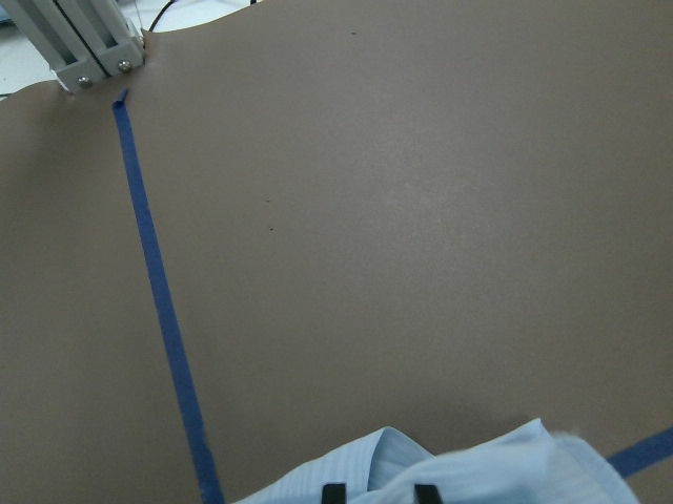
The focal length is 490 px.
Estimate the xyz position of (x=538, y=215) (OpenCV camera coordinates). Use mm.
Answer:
(113, -20, 274)

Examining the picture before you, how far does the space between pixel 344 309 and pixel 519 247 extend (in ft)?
0.335

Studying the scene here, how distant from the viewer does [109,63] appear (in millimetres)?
372

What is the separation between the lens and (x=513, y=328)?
0.808ft

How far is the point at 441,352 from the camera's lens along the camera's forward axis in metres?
0.246

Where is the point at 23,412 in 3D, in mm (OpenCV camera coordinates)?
(-173, 89, 266)

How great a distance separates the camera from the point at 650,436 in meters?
0.214

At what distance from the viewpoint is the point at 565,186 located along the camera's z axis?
11.04 inches

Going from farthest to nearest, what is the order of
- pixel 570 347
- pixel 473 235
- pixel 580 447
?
1. pixel 473 235
2. pixel 570 347
3. pixel 580 447

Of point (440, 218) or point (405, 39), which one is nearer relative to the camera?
point (440, 218)

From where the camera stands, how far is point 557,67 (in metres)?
0.323

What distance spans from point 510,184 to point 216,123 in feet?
0.673

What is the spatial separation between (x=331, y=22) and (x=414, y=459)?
31.9 cm

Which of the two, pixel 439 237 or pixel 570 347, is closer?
pixel 570 347

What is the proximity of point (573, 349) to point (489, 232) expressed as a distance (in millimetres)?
75

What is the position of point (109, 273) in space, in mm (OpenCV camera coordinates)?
(-141, 14, 301)

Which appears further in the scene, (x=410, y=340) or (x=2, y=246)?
(x=2, y=246)

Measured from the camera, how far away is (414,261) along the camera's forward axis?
273 millimetres

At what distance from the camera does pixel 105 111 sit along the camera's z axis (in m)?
0.371

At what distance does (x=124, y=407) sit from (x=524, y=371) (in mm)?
206

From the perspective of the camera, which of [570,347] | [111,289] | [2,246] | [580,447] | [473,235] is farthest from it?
[2,246]

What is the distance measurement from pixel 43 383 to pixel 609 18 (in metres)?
0.432

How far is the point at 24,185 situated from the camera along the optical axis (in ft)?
1.142
